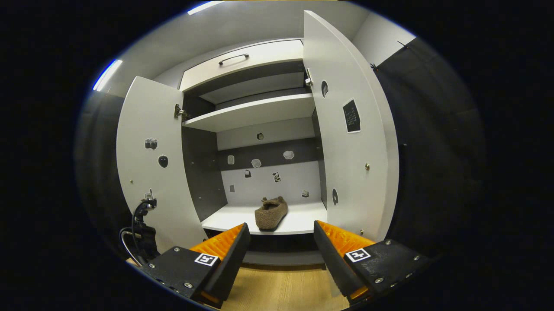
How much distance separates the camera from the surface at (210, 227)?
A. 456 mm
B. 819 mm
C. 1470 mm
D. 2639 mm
A
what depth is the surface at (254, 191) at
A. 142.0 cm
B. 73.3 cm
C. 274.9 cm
B
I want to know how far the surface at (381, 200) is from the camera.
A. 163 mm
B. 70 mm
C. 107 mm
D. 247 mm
C
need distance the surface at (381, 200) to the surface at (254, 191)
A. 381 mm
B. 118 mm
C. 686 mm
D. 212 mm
C
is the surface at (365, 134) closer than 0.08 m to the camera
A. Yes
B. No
B
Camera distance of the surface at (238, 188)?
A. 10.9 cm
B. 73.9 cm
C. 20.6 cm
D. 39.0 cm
B
